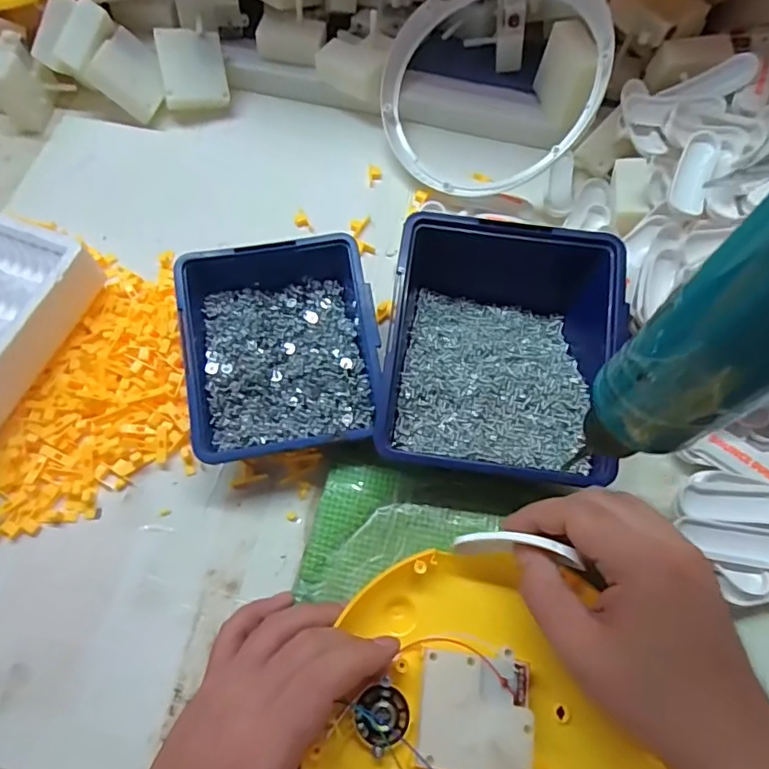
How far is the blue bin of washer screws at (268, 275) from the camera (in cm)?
35.7
